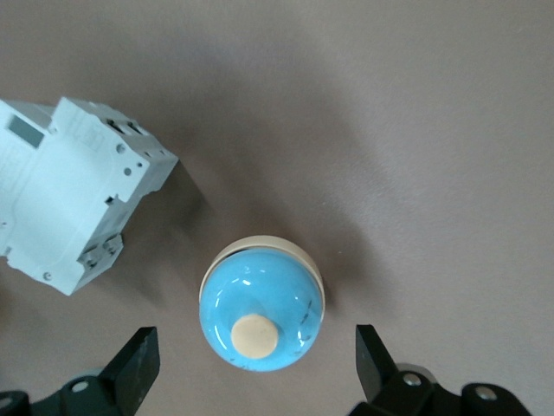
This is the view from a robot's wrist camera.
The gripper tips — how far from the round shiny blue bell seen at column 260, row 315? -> 1.1 inches.
